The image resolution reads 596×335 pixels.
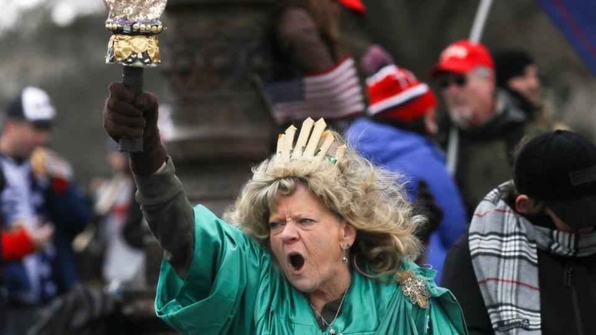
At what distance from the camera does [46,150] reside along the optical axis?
1891 centimetres

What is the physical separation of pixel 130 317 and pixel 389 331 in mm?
7773

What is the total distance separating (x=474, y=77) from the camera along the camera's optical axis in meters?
15.2

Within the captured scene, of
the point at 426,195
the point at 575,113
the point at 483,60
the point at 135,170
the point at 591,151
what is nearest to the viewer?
the point at 135,170

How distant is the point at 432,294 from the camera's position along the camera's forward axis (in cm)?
806

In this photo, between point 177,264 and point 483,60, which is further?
point 483,60

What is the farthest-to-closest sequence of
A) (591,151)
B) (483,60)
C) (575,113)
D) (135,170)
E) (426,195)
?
1. (575,113)
2. (483,60)
3. (426,195)
4. (591,151)
5. (135,170)

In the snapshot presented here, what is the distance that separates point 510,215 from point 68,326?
273 inches

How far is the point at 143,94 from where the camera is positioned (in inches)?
279

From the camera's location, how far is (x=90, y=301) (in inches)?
621

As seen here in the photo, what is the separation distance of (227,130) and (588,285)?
5.75 m

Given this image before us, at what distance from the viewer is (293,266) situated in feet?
26.0

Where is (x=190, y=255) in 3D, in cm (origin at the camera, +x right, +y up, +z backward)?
(-35, -29, -766)

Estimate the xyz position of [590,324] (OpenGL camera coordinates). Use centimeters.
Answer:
(108, -58, -874)

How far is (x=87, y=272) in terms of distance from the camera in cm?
2628

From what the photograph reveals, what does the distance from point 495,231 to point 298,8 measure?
182 inches

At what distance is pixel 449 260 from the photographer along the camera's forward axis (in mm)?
9289

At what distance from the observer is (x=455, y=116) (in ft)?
50.1

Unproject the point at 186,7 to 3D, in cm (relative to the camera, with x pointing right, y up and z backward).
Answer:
(-68, 97, -1434)

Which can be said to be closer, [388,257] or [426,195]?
[388,257]

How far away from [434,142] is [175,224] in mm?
6781

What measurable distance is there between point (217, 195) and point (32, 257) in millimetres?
2372

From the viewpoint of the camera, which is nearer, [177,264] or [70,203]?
[177,264]
